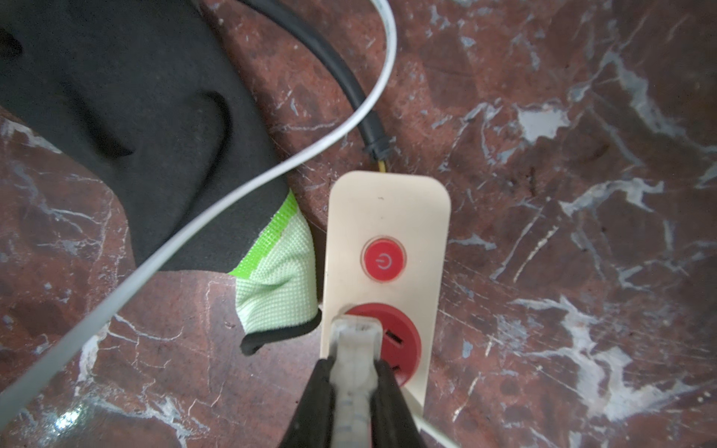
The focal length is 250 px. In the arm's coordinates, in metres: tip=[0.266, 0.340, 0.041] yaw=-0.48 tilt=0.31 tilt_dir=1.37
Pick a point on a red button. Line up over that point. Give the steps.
Red button: at (384, 257)
Where the gripper would land: (351, 369)
Offset right in the picture ≈ 0.011 m
Offset up in the picture ≈ 0.039 m
Picture right, in the arm's axes = (cos(yaw), sin(yaw)) = (cos(-0.48), sin(-0.48)) = (0.887, -0.462)
Picture up, in the arm's axes = (-sin(yaw), cos(yaw)) = (0.462, 0.887)
Move = offset right * picture right + offset up * picture up = 0.011 * (0.887, -0.462) + 0.039 * (0.462, 0.887) = (0.028, 0.030) m
Target = tip + move = (0.266, 0.340) + (0.028, 0.030) = (0.294, 0.370) m
Distance to move = sqrt(0.028^2 + 0.030^2) = 0.041 m
Lined up before moving (within 0.02 m)? 0.041 >= 0.02, so no
